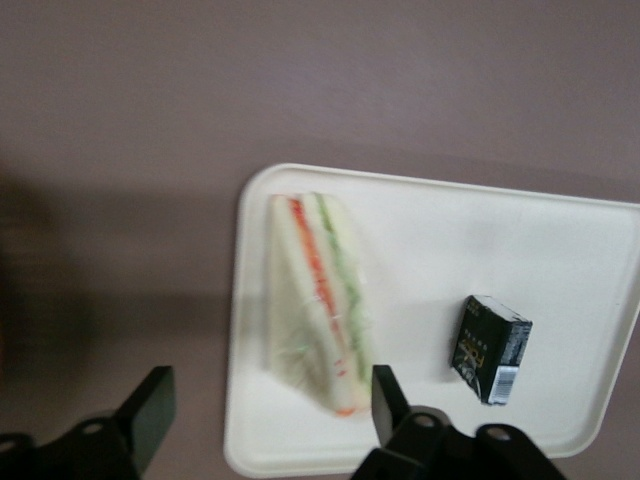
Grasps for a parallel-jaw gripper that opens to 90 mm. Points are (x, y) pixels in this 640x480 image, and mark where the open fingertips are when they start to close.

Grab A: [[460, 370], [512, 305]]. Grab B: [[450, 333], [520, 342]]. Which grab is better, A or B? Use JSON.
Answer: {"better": "B", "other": "finger_hits_object"}

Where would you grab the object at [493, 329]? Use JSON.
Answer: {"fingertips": [[468, 391], [509, 300]]}

